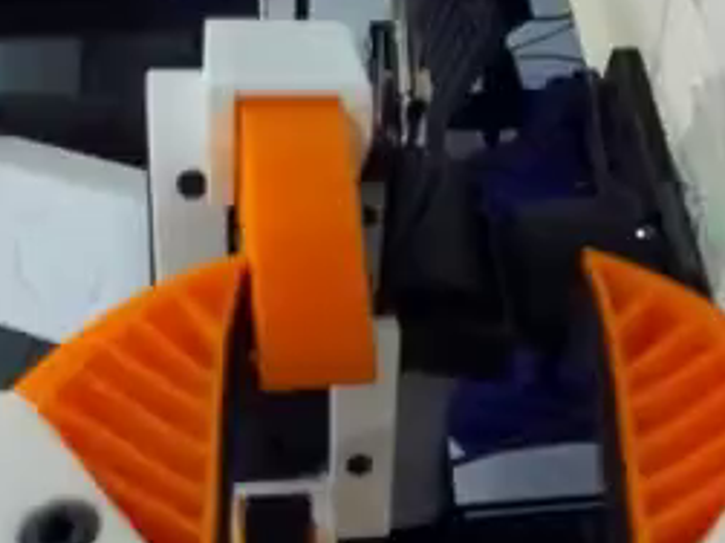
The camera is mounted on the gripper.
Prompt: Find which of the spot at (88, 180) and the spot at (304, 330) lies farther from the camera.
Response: The spot at (88, 180)

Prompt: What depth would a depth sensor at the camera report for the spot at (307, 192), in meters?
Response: About 0.190 metres

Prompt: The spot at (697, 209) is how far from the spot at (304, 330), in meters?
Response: About 0.279 metres

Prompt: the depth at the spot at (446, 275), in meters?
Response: About 0.386 metres

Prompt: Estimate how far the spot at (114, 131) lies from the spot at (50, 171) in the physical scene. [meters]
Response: About 0.043 metres

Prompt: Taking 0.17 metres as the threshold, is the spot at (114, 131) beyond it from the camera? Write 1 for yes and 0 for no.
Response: 1

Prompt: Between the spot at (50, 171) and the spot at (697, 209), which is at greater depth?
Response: The spot at (697, 209)

